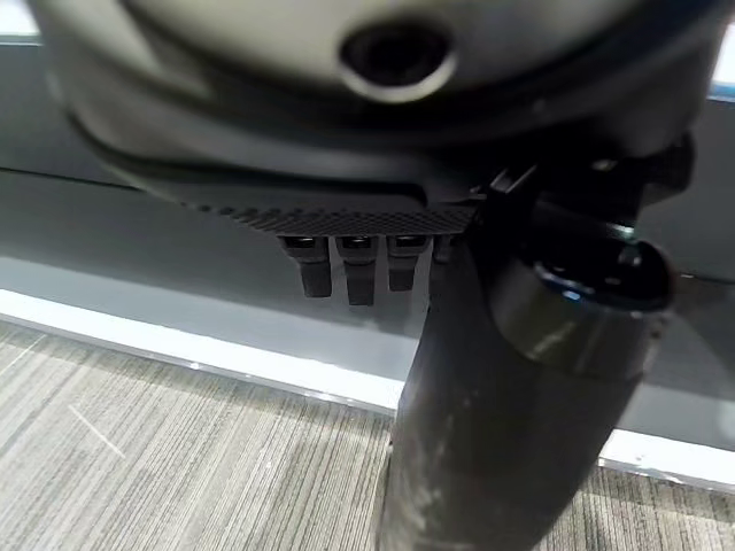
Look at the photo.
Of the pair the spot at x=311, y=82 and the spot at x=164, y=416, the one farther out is the spot at x=164, y=416.
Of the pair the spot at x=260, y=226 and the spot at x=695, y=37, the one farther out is the spot at x=260, y=226.
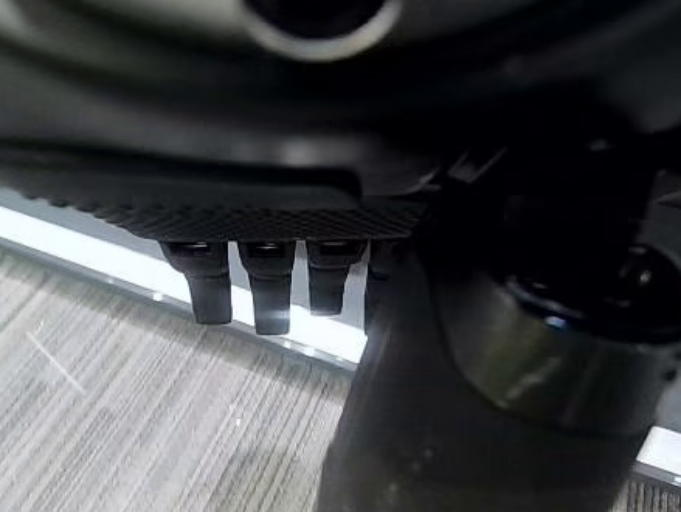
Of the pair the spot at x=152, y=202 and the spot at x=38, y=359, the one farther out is the spot at x=38, y=359.
